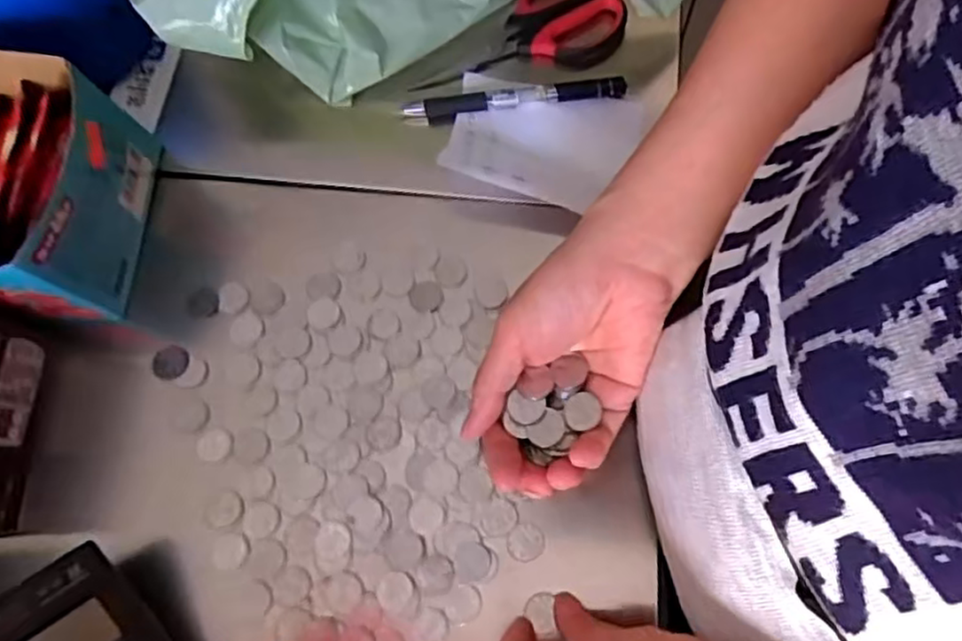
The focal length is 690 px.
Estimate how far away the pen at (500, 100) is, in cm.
41.6
